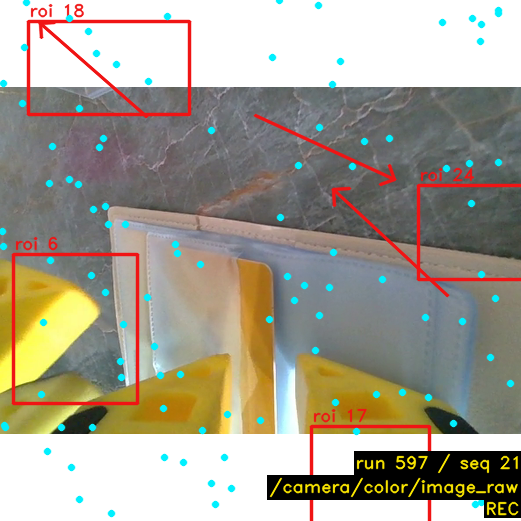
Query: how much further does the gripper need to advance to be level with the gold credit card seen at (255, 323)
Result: Roughly 18 millimetres
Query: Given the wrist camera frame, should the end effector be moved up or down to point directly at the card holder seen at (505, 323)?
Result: Up
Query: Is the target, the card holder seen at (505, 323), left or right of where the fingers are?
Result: Right
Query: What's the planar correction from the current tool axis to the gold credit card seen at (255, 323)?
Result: Left: 3 millimetres and up: 1 millimetre
